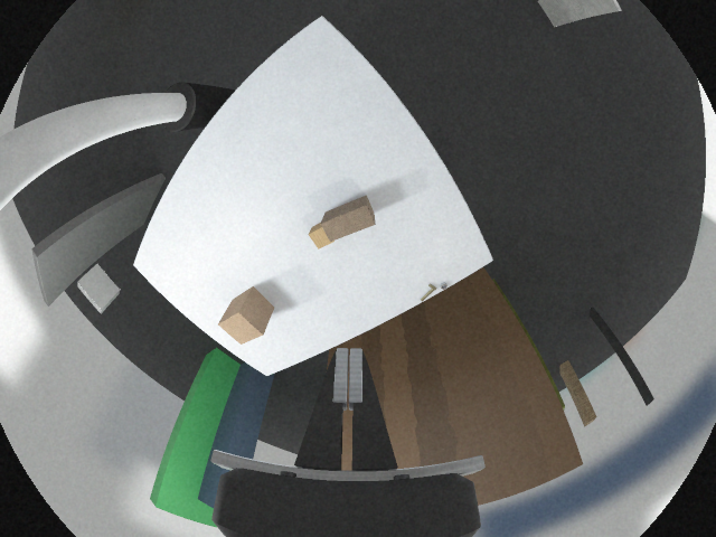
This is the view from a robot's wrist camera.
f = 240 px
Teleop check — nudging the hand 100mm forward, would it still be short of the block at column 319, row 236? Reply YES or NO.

YES

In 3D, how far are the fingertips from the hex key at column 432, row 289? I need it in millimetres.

384mm

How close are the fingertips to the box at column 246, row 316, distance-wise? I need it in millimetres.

376mm

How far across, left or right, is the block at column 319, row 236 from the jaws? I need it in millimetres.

left: 57mm

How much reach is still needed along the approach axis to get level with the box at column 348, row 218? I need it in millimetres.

252mm

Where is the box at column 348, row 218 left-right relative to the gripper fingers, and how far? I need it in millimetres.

left: 9mm

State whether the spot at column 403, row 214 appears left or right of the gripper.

right

